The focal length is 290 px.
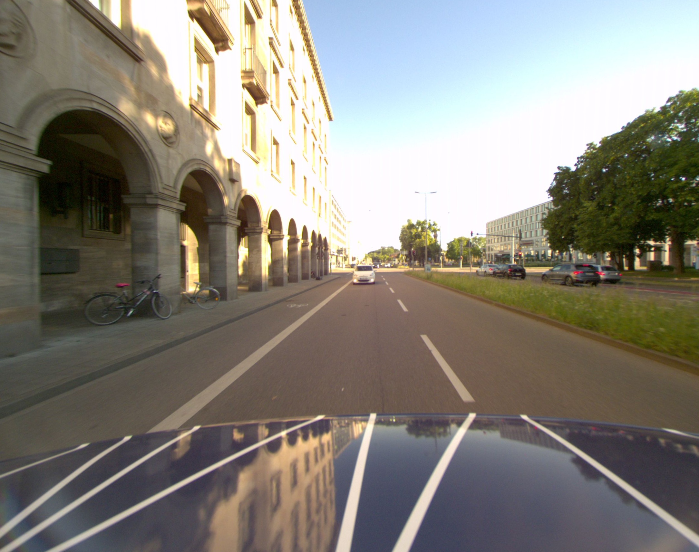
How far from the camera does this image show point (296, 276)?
74.2ft

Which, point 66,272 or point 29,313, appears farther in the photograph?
point 66,272

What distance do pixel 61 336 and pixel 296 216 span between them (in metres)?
15.9

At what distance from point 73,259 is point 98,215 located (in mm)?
1700

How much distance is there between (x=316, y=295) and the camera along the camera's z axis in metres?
16.1

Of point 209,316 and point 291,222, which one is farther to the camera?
point 291,222

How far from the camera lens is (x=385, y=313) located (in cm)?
953

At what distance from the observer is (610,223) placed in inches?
1052

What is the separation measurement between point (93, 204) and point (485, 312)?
1528 centimetres

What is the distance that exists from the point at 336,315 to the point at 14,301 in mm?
6815

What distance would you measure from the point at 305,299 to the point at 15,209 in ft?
32.7

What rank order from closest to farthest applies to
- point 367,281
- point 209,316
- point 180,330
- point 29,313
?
1. point 29,313
2. point 180,330
3. point 209,316
4. point 367,281

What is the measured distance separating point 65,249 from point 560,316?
1377 centimetres

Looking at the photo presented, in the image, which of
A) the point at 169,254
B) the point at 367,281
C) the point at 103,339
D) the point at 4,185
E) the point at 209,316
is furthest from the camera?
the point at 367,281

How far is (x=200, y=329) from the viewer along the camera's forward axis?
7.64m

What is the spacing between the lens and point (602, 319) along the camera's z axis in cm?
562

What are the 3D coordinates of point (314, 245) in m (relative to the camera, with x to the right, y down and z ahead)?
(-3.33, -3.07, 29.75)

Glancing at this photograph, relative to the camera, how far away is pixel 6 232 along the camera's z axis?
16.5 ft

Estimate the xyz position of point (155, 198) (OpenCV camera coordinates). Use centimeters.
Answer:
(-504, -204, 813)

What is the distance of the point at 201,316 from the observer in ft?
30.7

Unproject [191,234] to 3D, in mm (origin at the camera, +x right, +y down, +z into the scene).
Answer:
(-7788, -2065, 15354)

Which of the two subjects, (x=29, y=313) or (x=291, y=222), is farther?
(x=291, y=222)

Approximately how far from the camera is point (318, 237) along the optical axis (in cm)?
2990
